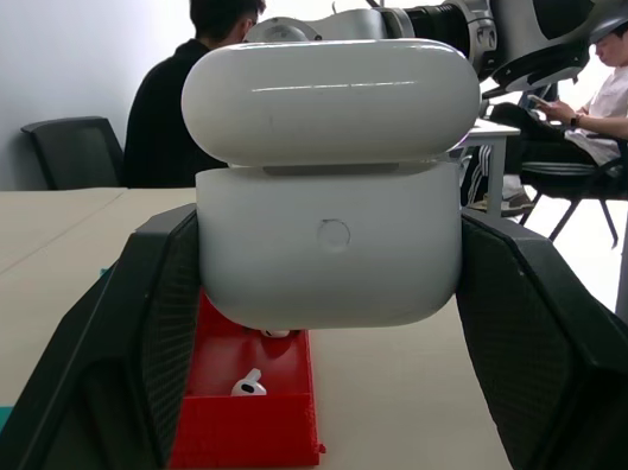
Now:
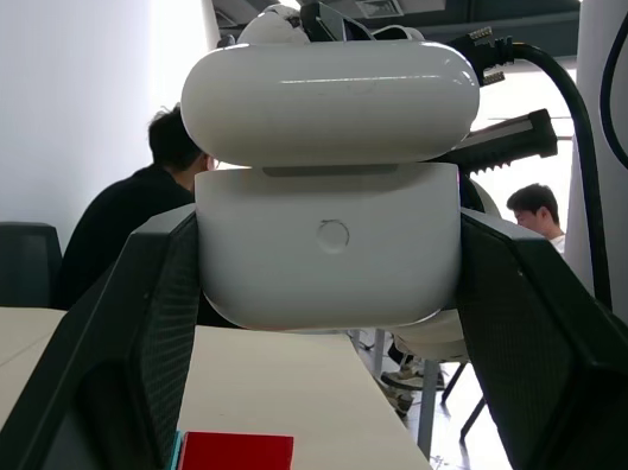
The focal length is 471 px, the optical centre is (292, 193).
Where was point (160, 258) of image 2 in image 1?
on the gripper
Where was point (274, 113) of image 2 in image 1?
moved
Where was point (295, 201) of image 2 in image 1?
moved
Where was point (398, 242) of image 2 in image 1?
moved
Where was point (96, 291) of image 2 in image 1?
on the gripper
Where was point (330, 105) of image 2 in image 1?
moved
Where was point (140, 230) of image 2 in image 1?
on the gripper
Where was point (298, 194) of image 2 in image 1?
moved
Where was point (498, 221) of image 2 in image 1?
on the gripper
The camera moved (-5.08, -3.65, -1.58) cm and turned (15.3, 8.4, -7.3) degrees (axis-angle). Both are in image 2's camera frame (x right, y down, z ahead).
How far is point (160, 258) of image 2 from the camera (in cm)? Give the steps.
In image 1: it moves with the camera, so can't triangulate
Estimated depth ≈ 7.1 cm
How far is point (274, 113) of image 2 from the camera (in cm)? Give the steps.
In image 1: it moved, so can't triangulate
Estimated depth ≈ 7.5 cm
